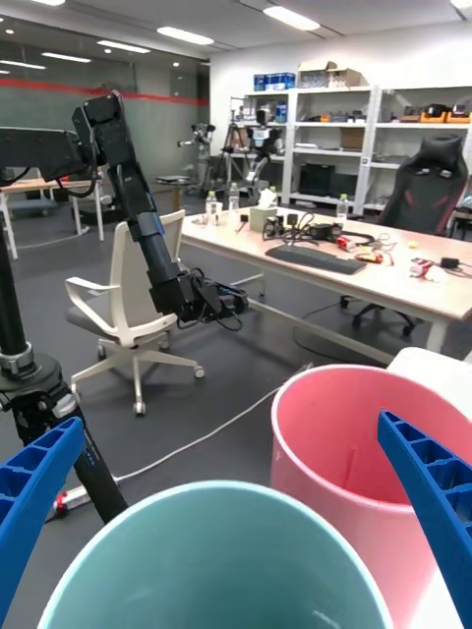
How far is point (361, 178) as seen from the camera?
256.08 inches

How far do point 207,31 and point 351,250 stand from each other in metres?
6.37

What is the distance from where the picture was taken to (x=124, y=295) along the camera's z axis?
172.6 centimetres

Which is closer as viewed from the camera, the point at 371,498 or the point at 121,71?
the point at 371,498

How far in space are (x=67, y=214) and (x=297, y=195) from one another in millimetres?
4119

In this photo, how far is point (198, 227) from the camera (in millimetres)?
2288

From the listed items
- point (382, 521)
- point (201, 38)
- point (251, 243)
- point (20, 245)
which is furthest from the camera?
point (201, 38)

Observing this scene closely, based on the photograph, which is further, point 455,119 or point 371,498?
point 455,119

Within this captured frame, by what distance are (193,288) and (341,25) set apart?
7.09 meters

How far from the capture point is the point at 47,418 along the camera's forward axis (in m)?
0.52

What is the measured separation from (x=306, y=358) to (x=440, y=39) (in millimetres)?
5814

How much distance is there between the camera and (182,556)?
253mm

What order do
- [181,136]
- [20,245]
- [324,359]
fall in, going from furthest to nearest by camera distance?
[181,136], [20,245], [324,359]

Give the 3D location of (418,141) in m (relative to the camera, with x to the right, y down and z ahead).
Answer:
(2.913, -2.777, 6.065)

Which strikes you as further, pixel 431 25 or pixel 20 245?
pixel 431 25

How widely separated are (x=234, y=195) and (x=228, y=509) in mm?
2636

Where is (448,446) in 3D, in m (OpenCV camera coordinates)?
(0.181, 0.110, 0.324)

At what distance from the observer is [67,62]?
627.2 centimetres

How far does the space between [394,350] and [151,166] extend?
651.6 cm

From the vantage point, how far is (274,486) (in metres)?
0.31

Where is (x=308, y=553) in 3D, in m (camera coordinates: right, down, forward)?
(0.045, 0.144, 0.232)

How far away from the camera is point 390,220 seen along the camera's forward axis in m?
2.83

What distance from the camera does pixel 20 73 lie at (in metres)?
5.92
